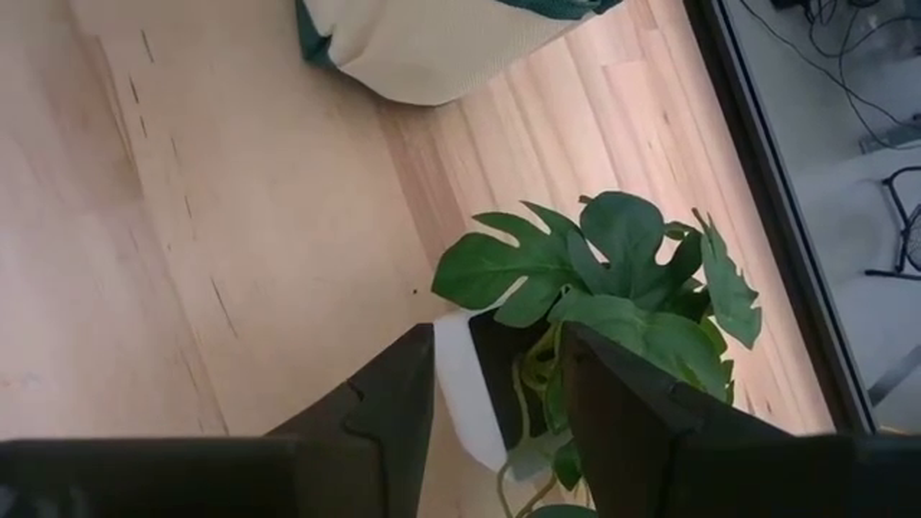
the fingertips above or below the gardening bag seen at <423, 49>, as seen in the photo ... below
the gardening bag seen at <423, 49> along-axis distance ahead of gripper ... 12.3 centimetres
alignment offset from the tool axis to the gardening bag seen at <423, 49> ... left 2.5 centimetres, up 7.0 centimetres
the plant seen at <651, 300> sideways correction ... right 4.9 centimetres
